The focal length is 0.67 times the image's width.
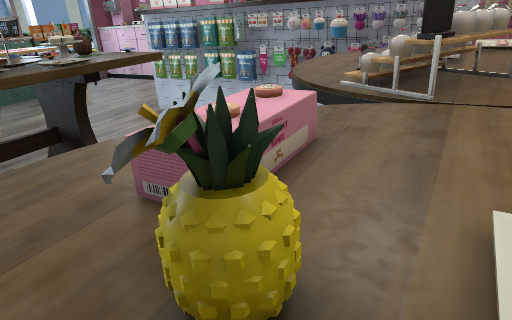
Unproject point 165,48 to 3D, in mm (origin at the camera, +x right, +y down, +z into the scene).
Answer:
(-954, -1175, 3662)

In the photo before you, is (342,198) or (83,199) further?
(83,199)

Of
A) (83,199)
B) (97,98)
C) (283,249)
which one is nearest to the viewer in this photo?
(283,249)

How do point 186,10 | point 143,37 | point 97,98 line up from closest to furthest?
1. point 186,10
2. point 97,98
3. point 143,37

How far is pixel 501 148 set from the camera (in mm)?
478

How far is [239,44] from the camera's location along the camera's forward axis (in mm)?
3196

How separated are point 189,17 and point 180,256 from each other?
11.590ft

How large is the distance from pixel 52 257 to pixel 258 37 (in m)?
3.01

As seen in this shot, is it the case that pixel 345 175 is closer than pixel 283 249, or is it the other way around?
pixel 283 249

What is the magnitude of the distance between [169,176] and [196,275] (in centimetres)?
19.0

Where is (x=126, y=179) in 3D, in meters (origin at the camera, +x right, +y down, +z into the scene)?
(-0.171, 0.026, 0.458)

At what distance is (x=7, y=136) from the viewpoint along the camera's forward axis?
11.078 ft

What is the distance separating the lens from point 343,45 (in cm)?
273.0

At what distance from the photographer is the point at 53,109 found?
7.040 ft

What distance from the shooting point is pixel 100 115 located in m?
3.93

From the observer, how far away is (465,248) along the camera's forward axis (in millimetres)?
290

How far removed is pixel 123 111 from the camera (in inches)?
159.08

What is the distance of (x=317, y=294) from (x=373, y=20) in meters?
2.69

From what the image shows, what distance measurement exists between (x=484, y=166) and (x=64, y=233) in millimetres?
485

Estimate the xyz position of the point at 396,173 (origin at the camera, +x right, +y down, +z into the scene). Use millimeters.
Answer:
(172, 17, 426)

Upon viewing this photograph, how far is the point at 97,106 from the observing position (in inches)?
172.04

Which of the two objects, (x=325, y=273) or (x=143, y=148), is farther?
(x=325, y=273)

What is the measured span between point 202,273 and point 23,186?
384 mm
